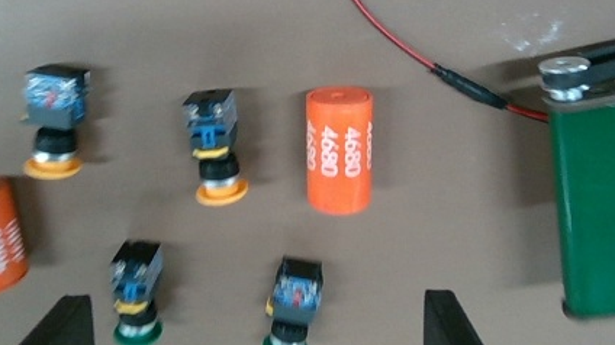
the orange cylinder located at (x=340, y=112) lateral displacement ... Right by 0.038 m
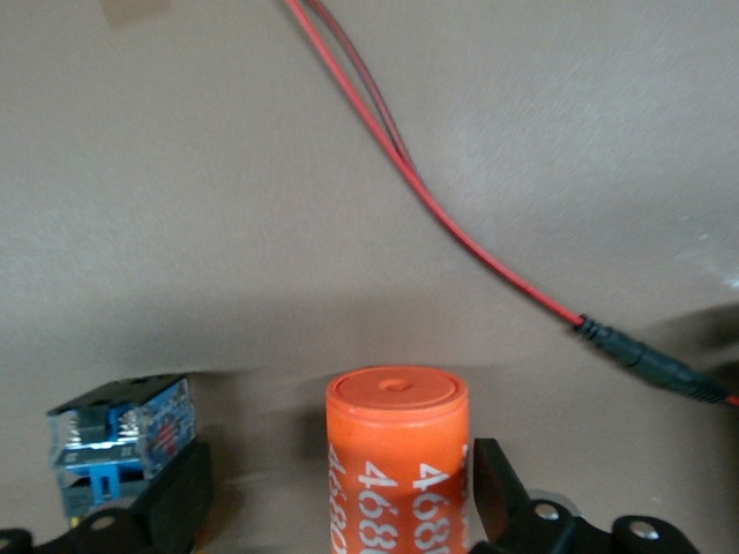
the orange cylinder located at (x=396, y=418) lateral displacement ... Right by 0.017 m
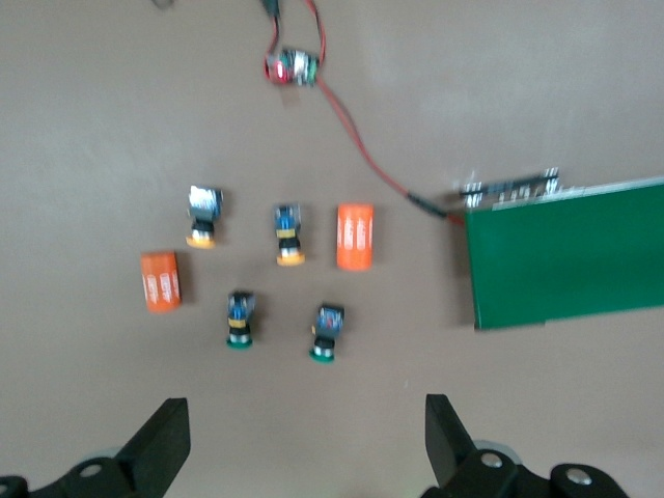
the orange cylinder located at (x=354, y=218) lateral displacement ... Right by 0.033 m
